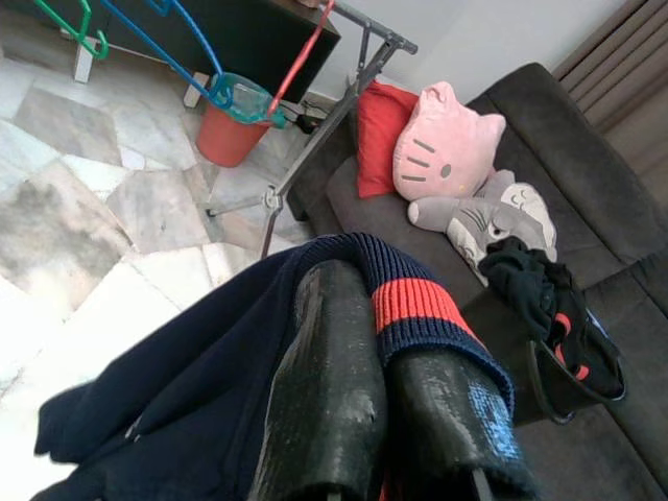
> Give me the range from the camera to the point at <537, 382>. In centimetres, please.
71.1
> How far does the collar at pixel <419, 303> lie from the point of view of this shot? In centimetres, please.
7.1
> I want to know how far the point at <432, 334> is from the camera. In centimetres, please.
6.4
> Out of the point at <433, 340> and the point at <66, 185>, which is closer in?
point at <433, 340>
